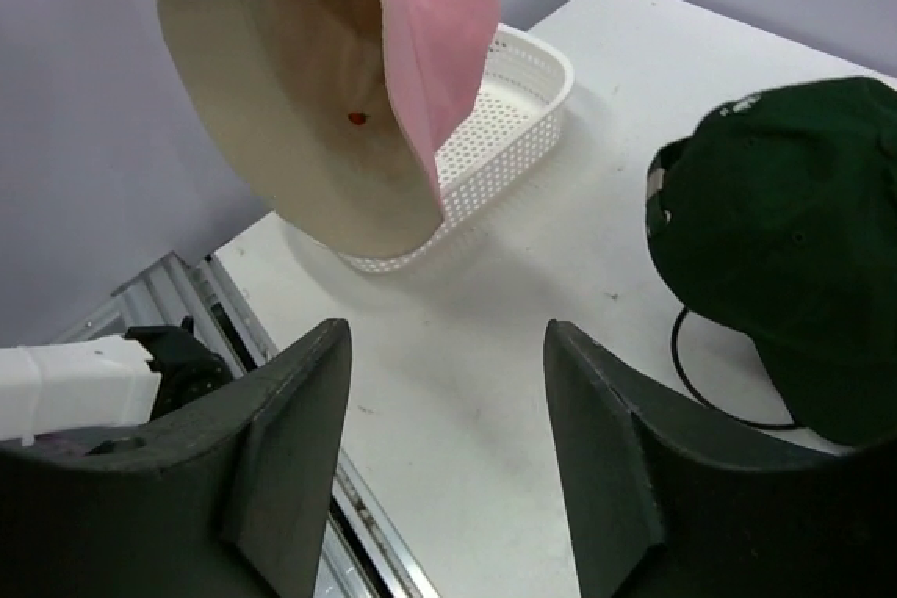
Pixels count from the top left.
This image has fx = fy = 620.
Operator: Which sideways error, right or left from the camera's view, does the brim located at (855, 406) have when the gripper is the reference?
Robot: right
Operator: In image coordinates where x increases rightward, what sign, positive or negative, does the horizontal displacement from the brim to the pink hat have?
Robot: negative
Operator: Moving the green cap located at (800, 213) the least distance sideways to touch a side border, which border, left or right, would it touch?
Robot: right
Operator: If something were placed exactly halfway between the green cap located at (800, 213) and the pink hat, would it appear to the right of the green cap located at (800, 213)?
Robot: no
